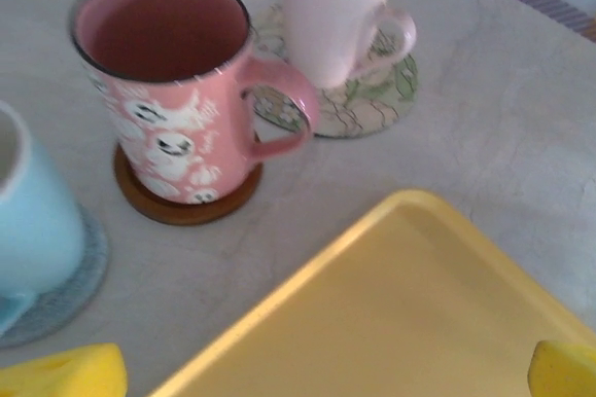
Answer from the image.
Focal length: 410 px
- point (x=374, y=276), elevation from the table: 0.0cm
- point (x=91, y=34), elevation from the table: 11.8cm
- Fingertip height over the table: 16.9cm
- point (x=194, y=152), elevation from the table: 7.2cm
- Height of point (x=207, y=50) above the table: 9.7cm
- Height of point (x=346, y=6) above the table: 9.5cm
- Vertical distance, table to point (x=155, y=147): 7.7cm
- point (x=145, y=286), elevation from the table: 0.0cm
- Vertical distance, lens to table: 26.6cm
